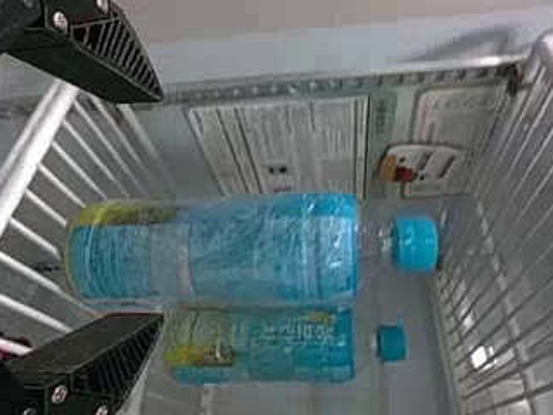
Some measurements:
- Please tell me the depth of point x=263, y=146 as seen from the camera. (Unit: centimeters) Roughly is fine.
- Roughly 32 cm
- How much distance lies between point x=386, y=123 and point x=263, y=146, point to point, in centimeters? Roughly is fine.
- Roughly 10 cm
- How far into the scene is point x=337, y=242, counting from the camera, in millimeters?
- Roughly 186 mm
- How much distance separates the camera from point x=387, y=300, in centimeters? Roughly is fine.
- Roughly 48 cm
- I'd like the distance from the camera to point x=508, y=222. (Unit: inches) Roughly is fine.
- Roughly 11 in
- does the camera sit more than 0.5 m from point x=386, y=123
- No
